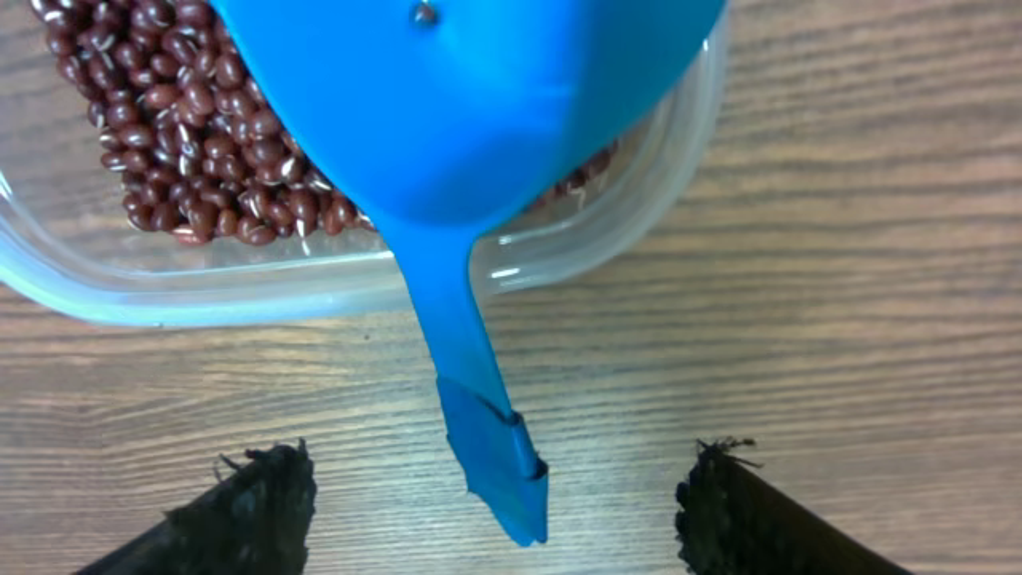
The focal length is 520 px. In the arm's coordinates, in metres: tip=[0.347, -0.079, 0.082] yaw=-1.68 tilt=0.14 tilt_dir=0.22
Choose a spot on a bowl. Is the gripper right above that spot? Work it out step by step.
Bowl: at (93, 280)
Where the gripper would land: (519, 312)
Gap right in the image ≈ -0.093 m
Gap up in the image ≈ 0.029 m
Image right, in the arm's axes = (cos(yaw), sin(yaw)) = (cos(-1.68), sin(-1.68)) = (-0.109, -0.994)
Image up, in the arm's axes = (-sin(yaw), cos(yaw)) = (0.994, -0.109)
Move = gap right × image right + gap up × image up = -0.093 × (-0.109, -0.994) + 0.029 × (0.994, -0.109) = (0.039, 0.089) m
New position = tip + move = (0.347, -0.079) + (0.039, 0.089) = (0.386, 0.010) m
Length of the move = √(0.039² + 0.089²) = 0.097 m
Lined up (within 0.02 m)? 0.097 ≥ 0.02, so no
